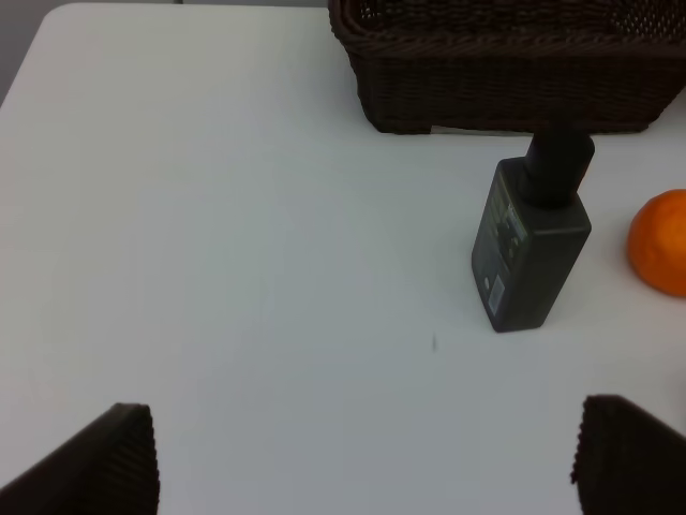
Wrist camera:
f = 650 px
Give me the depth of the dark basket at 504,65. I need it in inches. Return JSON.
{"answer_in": 18.6}

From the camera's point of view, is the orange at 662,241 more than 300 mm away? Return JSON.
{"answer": true}

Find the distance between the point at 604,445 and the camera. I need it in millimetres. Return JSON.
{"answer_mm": 106}

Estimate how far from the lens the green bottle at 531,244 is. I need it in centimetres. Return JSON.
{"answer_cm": 35.9}

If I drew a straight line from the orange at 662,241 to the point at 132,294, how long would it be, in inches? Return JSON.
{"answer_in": 14.1}

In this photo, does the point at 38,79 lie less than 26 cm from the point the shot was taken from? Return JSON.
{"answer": false}

